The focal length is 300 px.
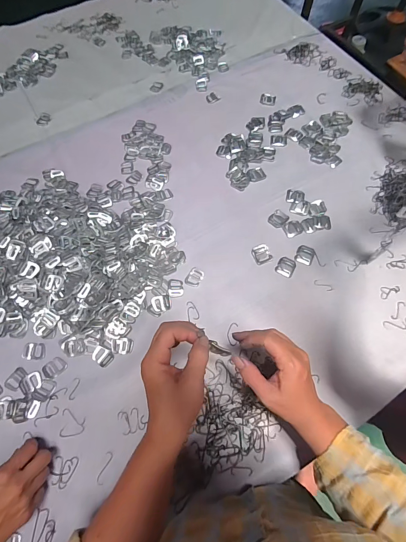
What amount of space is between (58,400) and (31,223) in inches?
11.78

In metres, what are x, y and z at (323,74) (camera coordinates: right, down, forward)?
(0.295, -0.481, 0.745)

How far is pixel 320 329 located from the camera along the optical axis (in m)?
0.492

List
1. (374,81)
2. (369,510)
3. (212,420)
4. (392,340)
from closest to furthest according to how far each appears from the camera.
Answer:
(369,510) → (212,420) → (392,340) → (374,81)

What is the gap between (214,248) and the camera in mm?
557

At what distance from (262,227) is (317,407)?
329mm

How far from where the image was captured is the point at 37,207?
56.5 cm

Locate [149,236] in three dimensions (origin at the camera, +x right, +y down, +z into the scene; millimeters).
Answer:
(-98, -63, 556)

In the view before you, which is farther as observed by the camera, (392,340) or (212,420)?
(392,340)

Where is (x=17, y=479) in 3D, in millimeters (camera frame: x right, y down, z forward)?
(-220, 246, 360)

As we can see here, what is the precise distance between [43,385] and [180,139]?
541mm

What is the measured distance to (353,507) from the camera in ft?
1.019

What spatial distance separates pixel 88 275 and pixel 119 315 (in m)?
0.085

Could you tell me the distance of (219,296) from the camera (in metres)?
0.523

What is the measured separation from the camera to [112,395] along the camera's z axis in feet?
1.509

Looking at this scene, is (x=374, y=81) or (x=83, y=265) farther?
(x=374, y=81)

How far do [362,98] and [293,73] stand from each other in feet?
0.575

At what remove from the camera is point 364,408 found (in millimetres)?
448

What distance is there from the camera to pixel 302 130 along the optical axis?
666 mm

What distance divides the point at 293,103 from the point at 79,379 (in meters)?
0.720

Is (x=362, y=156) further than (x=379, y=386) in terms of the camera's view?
Yes

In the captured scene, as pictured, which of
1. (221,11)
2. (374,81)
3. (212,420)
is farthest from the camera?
(221,11)

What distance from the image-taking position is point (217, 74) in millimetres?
739
